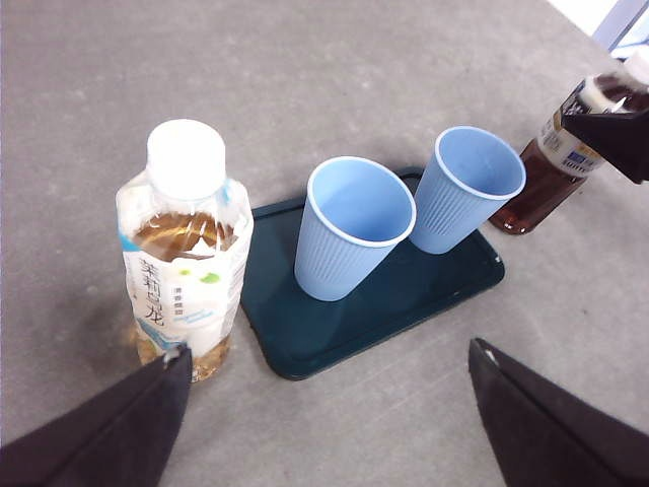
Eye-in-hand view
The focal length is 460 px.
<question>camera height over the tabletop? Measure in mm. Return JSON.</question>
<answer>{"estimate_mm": 353}</answer>
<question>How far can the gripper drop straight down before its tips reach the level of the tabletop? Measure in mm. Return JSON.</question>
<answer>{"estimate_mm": 239}</answer>
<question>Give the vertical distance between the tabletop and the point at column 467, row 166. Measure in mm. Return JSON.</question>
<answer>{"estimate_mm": 78}</answer>
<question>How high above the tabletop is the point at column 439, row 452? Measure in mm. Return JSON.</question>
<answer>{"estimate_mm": 0}</answer>
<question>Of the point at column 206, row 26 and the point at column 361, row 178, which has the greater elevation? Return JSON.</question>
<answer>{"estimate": "point at column 361, row 178"}</answer>
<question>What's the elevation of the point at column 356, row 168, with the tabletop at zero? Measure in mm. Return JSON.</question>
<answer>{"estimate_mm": 105}</answer>
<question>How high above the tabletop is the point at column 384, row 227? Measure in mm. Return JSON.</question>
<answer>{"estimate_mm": 79}</answer>
